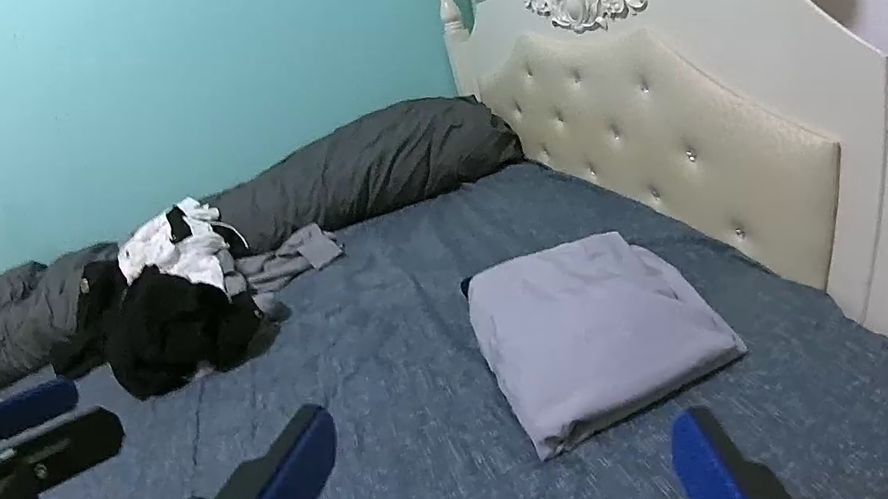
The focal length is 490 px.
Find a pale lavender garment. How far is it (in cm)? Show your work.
Location: (592, 329)
Endpoints: (495, 376), (682, 276)
Size in the image = sqrt((682 - 495)**2 + (376 - 276)**2) = 212 px
Physical size ~ 26.1 cm
Distance = focal length * physical size / size in the image = 490 * 26.1 / 212 = 60.3 cm
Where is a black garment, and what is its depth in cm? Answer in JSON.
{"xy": [169, 325], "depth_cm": 73.9}
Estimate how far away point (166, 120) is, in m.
1.151
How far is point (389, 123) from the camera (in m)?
1.219
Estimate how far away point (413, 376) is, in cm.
66.3
